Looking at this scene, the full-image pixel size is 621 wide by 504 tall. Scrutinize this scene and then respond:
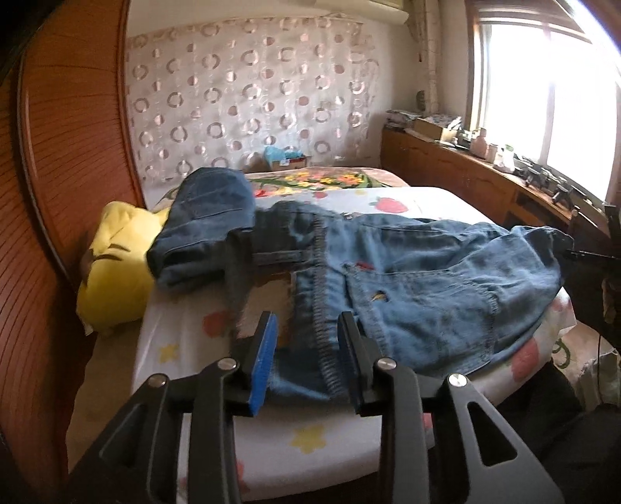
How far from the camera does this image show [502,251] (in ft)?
0.929

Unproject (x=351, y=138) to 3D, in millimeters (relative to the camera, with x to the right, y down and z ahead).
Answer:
(407, -1125, 2036)

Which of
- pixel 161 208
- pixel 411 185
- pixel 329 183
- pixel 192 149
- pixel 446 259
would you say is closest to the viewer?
pixel 446 259

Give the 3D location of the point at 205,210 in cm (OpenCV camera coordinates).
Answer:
(-15.9, -7.2, 34.0)

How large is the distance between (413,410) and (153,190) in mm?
2362

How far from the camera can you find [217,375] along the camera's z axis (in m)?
0.069

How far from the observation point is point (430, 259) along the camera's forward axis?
273mm

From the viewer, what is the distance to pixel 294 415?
156 mm

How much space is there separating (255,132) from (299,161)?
0.468 m

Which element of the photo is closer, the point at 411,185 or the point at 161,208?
the point at 161,208

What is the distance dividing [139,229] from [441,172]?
73.64 inches

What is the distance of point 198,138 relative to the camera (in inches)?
66.27

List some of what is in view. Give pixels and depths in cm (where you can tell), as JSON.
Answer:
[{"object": "yellow pillow", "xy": [113, 271], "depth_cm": 38.5}, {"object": "wooden headboard", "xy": [58, 194]}, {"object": "strawberry-print cover", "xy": [186, 349], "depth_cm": 20.4}]

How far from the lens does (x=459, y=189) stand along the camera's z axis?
1.405 m

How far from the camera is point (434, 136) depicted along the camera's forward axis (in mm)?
1544

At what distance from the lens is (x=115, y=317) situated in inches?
15.53

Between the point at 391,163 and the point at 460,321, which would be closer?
the point at 460,321

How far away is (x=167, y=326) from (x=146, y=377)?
6.6 cm
